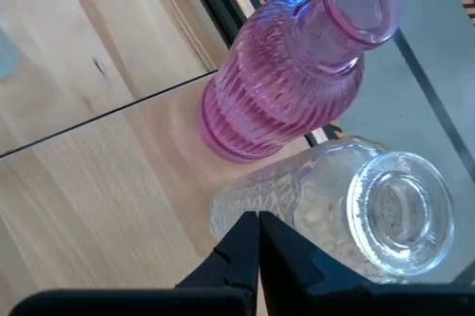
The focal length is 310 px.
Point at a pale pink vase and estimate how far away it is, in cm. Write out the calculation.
Position in the image: (291, 77)
Endpoints: (238, 35), (349, 104)
Span in the image = sqrt((349 - 238)**2 + (104 - 35)**2) = 131 px
Actual span ~ 5.7 cm
Distance from the camera = focal length * actual span / span in the image = 310 * 5.7 / 131 = 13.5 cm
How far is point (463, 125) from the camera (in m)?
1.542
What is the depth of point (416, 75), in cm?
149.4
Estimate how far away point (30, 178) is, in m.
0.177
